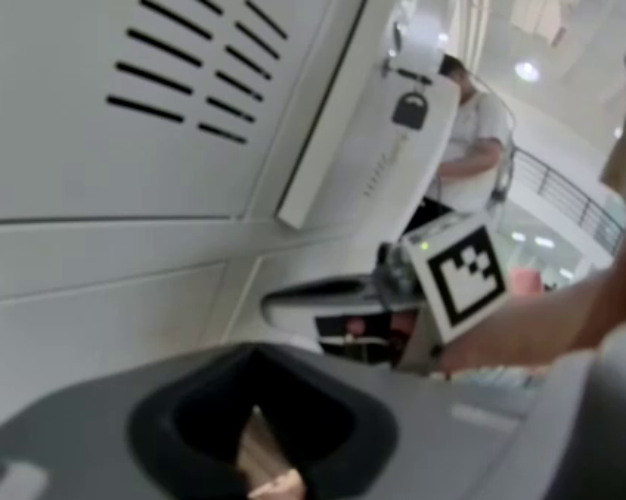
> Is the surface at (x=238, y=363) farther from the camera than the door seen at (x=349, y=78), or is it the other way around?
the door seen at (x=349, y=78)
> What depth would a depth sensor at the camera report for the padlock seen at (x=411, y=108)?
13.5 centimeters
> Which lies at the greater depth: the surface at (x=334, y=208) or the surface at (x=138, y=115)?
the surface at (x=334, y=208)
